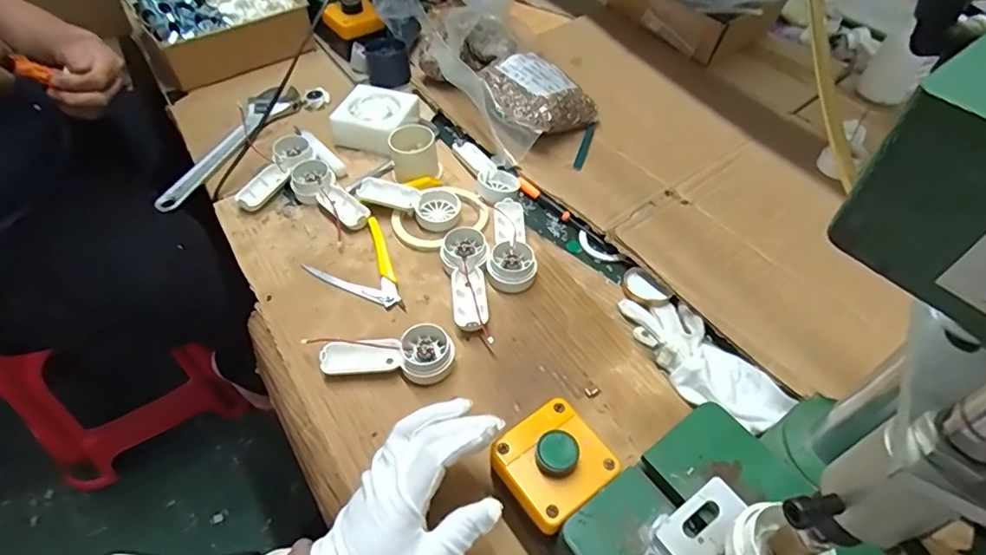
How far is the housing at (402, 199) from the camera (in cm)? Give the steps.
Opposite edges: (355, 195), (460, 210)
Real size parallel to the image plane ~ 11.6 cm
Size in pixels = sqrt((460 - 355)**2 + (210 - 195)**2) = 106 px
Focal length ~ 540 px
Depth = focal length * real size / size in pixels = 540 * 11.6 / 106 = 59.1 cm
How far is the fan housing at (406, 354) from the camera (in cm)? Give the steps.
Opposite edges: (319, 354), (455, 354)
Real size parallel to the image plane ~ 11.7 cm
Size in pixels = 455 - 319 = 136 px
Depth = focal length * real size / size in pixels = 540 * 11.7 / 136 = 46.5 cm
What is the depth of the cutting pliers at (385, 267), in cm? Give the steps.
Opposite edges: (302, 265), (402, 302)
Real size parallel to the image plane ~ 10.5 cm
Size in pixels = sqrt((402 - 302)**2 + (302 - 265)**2) = 107 px
Depth = focal length * real size / size in pixels = 540 * 10.5 / 107 = 53.0 cm
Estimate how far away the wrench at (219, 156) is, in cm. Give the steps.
Opposite edges: (155, 202), (295, 87)
Real size parallel to the image plane ~ 22.0 cm
Size in pixels = sqrt((295 - 155)**2 + (202 - 87)**2) = 181 px
Depth = focal length * real size / size in pixels = 540 * 22.0 / 181 = 65.6 cm
